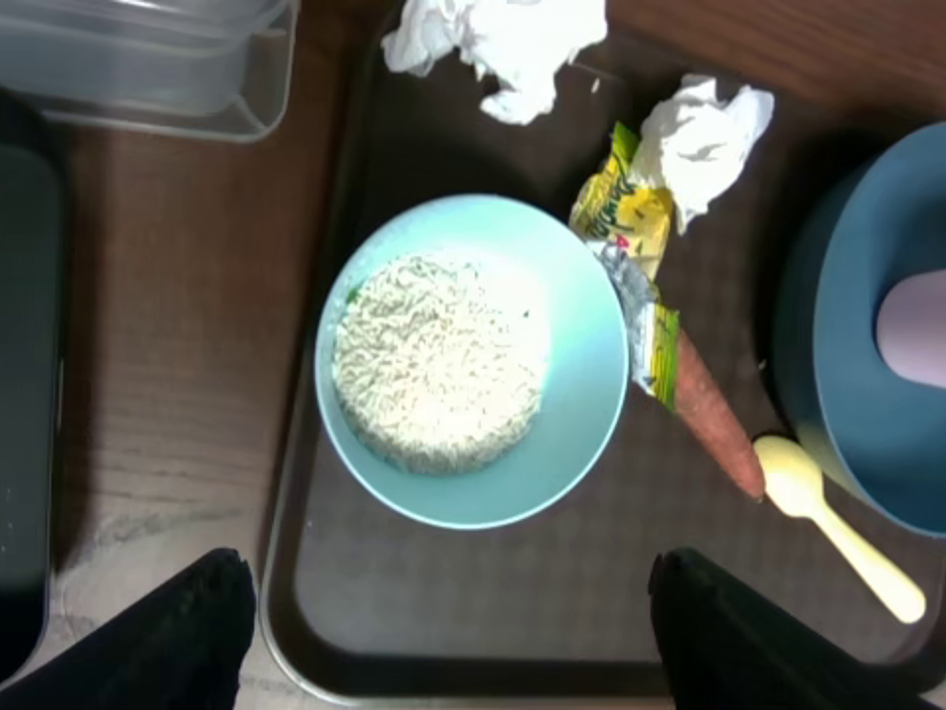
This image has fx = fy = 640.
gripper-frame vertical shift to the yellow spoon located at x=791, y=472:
12.1 centimeters down
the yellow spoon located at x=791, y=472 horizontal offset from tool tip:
17.3 centimeters right
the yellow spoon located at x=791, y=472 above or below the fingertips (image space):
above
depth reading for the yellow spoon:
32.0 centimeters
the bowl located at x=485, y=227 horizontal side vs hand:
right
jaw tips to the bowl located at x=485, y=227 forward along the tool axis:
16.8 centimeters
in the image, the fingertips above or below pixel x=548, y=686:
above
